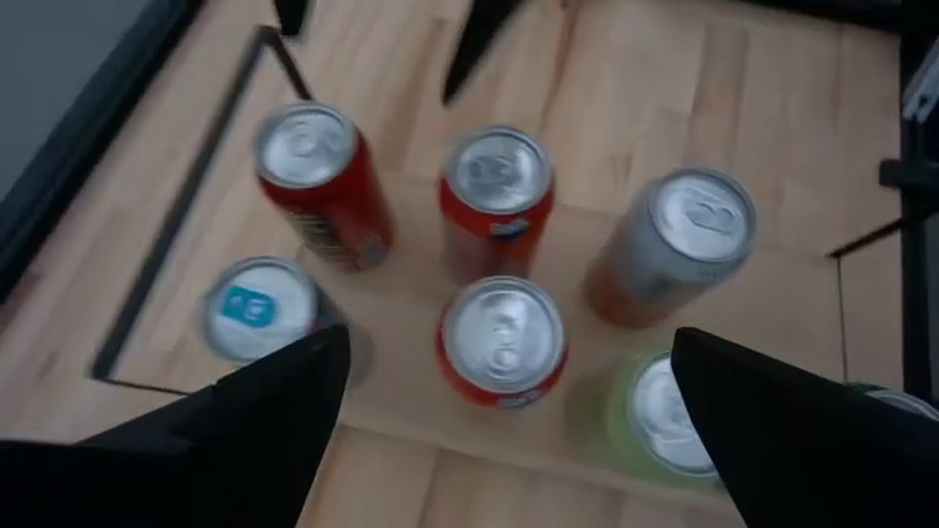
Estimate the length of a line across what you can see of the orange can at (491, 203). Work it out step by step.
Real size: about 6.0 cm
Opposite edges: (441, 208), (553, 199)
Apparent size = sqrt((553 - 441)^2 + (208 - 199)^2) = 112 px
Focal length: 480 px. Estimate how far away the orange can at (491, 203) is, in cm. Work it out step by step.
Distance = focal length * real size / apparent size = 480 * 6.0 / 112 = 25.7 cm
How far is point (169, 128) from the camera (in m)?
0.46
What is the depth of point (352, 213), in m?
0.28
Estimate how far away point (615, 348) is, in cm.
34.0
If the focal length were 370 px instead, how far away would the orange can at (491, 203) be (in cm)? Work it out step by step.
Distance = focal length * real size / apparent size = 370 * 6.0 / 112 = 19.8 cm
